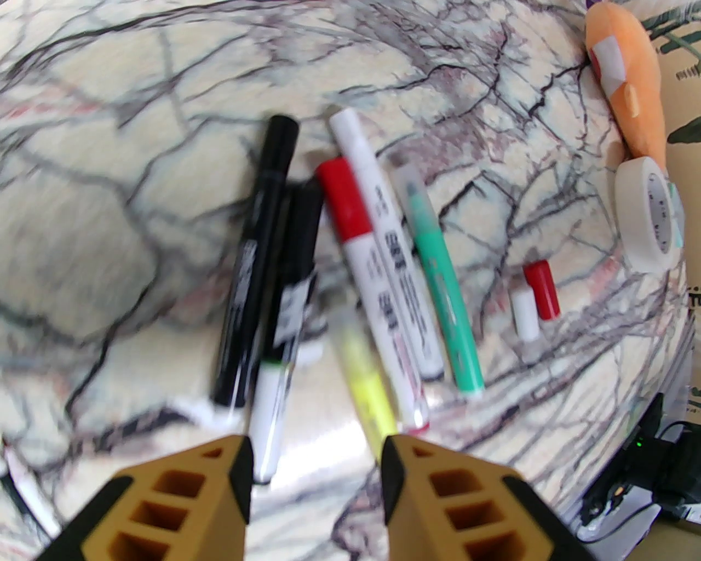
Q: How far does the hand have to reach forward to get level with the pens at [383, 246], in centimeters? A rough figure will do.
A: Around 9 cm
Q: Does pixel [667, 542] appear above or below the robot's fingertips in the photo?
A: Below
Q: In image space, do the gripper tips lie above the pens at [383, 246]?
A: No
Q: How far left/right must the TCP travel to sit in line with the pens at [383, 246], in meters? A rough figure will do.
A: Right 0.04 m
